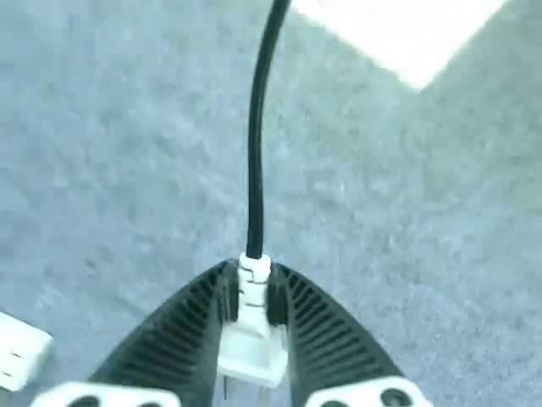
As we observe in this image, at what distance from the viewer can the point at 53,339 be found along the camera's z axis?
22.7 centimetres

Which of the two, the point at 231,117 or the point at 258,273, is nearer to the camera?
the point at 258,273

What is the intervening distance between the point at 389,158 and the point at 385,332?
11.3 centimetres

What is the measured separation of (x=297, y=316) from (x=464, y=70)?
21.0 cm

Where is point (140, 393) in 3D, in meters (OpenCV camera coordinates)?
(-0.027, 0.036, 0.074)

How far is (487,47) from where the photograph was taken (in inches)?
9.42

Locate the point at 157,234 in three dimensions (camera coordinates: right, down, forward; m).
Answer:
(-0.073, 0.018, 0.227)

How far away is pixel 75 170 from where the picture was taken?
218 millimetres

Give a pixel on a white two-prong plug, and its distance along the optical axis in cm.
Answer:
(251,343), 12.3 cm

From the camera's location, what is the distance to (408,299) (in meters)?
0.250

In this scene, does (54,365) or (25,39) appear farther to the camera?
(54,365)

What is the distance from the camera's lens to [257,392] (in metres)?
0.244

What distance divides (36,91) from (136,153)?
0.202ft

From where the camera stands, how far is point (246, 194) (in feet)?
0.758

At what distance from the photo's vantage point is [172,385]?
7.9 cm

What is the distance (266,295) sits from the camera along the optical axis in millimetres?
120

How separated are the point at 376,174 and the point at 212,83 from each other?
0.113 m
